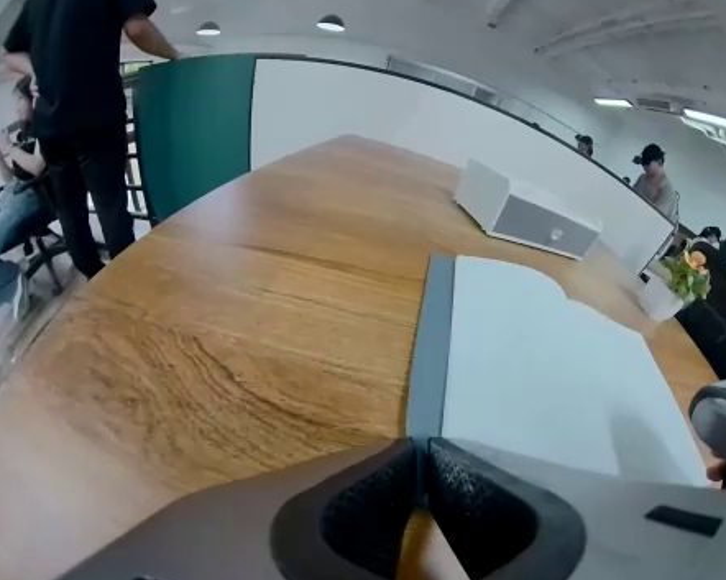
camera range to the grey cover strip at pixel (431, 336) ... 6.3 inches.
the point at (511, 150) observed depth ... 27.3 inches.
the point at (537, 467) distance to camera ... 3.8 inches.
